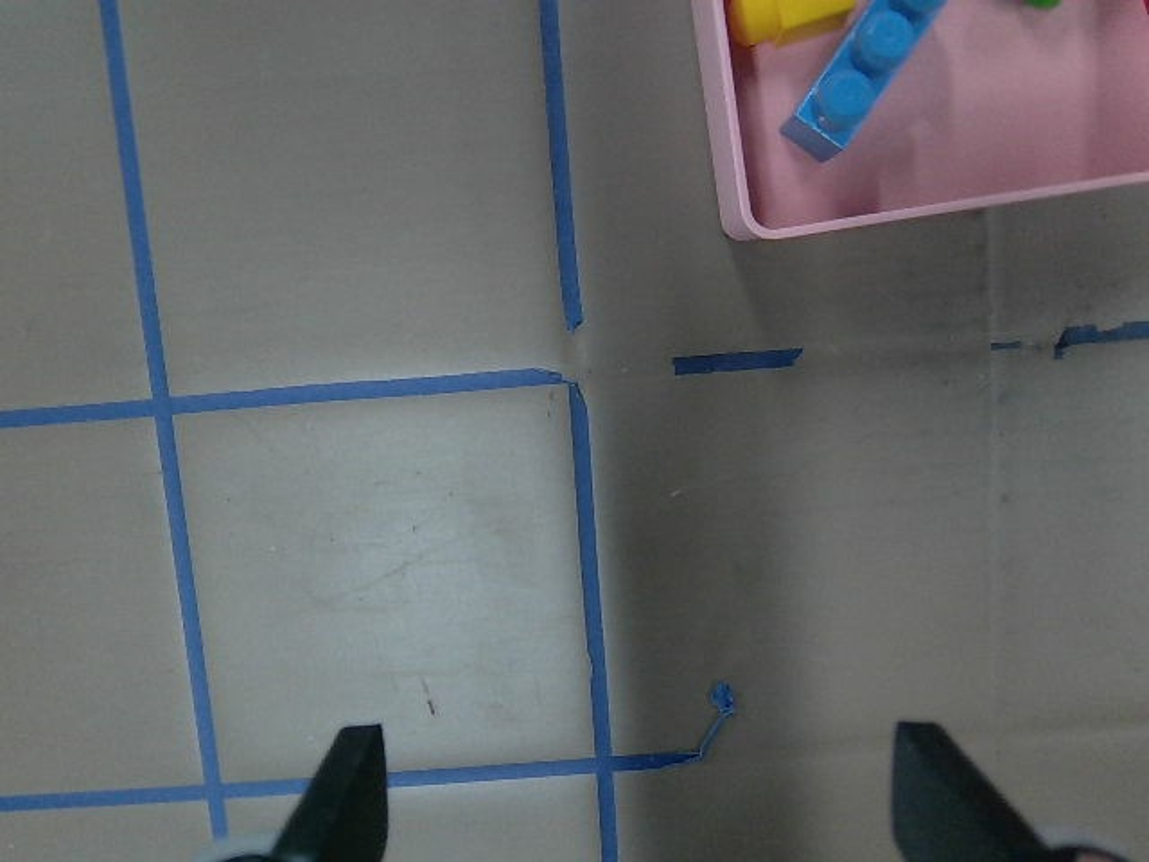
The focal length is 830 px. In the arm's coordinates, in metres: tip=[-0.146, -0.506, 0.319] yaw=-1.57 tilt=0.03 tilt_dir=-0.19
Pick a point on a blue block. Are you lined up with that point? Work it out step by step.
Blue block: pixel (891, 27)
Where the gripper would land: (602, 486)
Offset right in the image ≈ 0.139 m
Offset up in the image ≈ 0.227 m
Image right, in the arm's axes = (cos(yaw), sin(yaw)) = (cos(-1.57), sin(-1.57)) = (0.001, -1.000)
Image up, in the arm's axes = (-sin(yaw), cos(yaw)) = (1.000, 0.001)
Move = offset right × image right + offset up × image up = 0.139 × (0.001, -1.000) + 0.227 × (1.000, 0.001) = (0.227, -0.139) m
Goal = tip + move = (-0.146, -0.506) + (0.227, -0.139) = (0.081, -0.645) m
Distance to move = √(0.227² + (-0.139)²) = 0.266 m
Lined up (within 0.02 m)? 0.266 ≥ 0.02, so no
